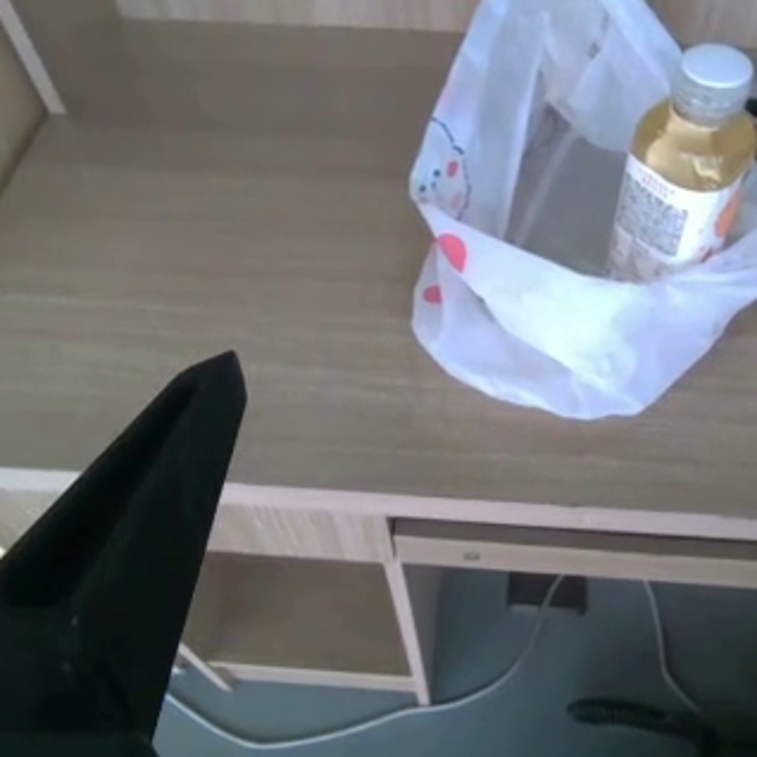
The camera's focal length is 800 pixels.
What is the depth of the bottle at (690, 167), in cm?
42.8
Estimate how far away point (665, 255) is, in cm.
46.2
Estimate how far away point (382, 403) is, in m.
0.48
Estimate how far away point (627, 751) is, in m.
1.03
